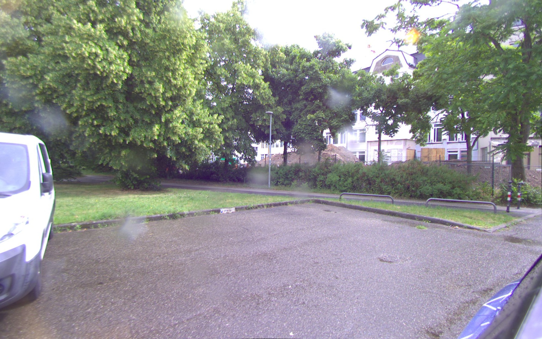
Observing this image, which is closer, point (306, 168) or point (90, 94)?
point (90, 94)

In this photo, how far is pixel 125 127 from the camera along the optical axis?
1178 cm

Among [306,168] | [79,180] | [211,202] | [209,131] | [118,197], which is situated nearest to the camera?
[211,202]

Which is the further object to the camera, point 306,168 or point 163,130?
point 306,168

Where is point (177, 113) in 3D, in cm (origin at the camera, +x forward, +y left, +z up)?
(1187, 382, 214)

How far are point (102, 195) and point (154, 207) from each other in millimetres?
5172

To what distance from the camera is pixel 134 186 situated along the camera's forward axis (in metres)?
13.8

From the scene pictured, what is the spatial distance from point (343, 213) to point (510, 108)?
317 inches

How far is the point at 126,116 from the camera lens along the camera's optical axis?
1353 centimetres

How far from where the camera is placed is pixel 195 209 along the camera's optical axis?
8.16 metres

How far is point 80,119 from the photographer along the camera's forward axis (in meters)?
10.7

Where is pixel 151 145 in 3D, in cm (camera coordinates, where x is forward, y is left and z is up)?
(1376, 569, 100)

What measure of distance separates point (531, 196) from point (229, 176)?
1679 cm

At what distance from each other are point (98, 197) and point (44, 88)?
4823mm

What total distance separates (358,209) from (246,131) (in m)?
11.9

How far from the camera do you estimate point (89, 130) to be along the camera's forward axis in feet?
36.4

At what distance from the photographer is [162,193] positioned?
12980 millimetres

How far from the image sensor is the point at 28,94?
459 inches

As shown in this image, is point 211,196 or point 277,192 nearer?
point 211,196

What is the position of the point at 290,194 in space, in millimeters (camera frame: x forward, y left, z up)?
(13821, -1162, -1321)

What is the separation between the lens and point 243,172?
20.8m

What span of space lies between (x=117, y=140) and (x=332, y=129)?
11.4m

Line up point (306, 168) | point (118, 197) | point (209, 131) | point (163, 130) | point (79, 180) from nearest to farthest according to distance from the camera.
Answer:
point (118, 197)
point (163, 130)
point (209, 131)
point (306, 168)
point (79, 180)
